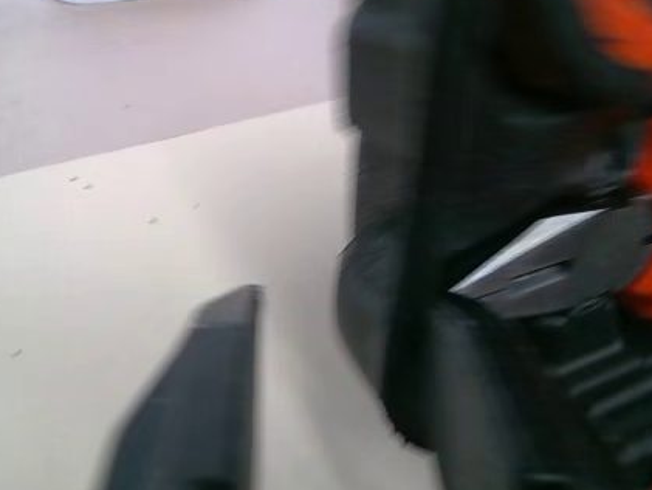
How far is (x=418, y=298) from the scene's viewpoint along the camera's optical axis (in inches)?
3.86

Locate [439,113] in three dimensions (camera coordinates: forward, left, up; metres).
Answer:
(0.087, -0.015, 0.018)

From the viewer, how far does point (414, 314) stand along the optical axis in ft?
0.323

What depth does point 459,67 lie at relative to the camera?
8.3 centimetres

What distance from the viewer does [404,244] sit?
9.6 cm

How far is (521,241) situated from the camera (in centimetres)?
10.6

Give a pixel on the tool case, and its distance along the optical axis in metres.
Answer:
(535, 213), 0.106 metres

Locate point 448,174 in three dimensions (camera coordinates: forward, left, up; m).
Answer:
(0.094, -0.018, 0.010)

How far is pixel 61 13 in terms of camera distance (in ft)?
1.461

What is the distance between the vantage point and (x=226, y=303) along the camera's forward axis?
0.317ft

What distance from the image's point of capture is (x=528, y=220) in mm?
107
